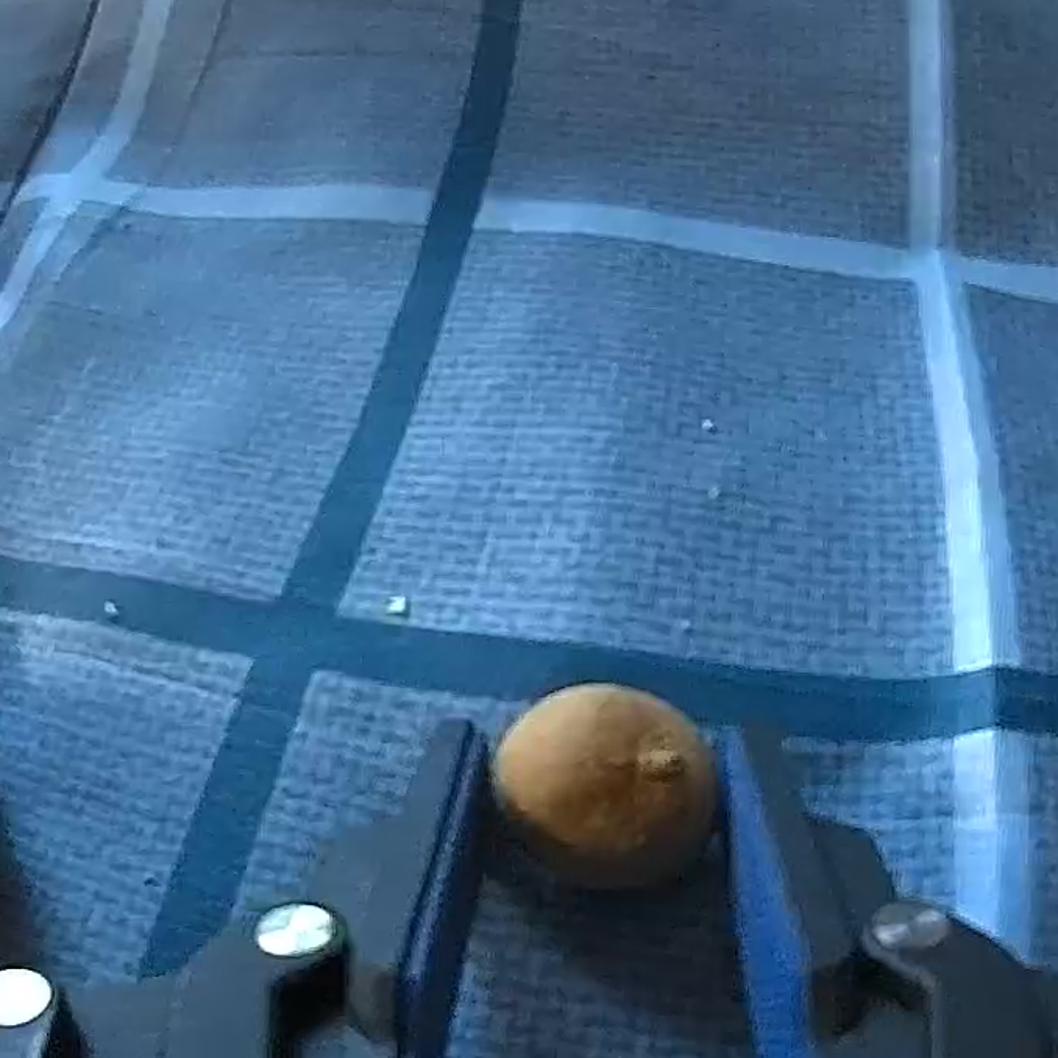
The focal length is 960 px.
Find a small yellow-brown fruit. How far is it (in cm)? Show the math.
Location: (607, 805)
Opposite edges: (495, 787), (720, 787)
Size in pixels = 720 − 495 = 225 px
True size ≈ 2.6 cm
Depth = focal length × true size / size in pixels = 960 × 2.6 / 225 = 11.1 cm
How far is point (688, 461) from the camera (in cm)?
16.0
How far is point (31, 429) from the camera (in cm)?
17.0
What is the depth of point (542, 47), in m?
0.210
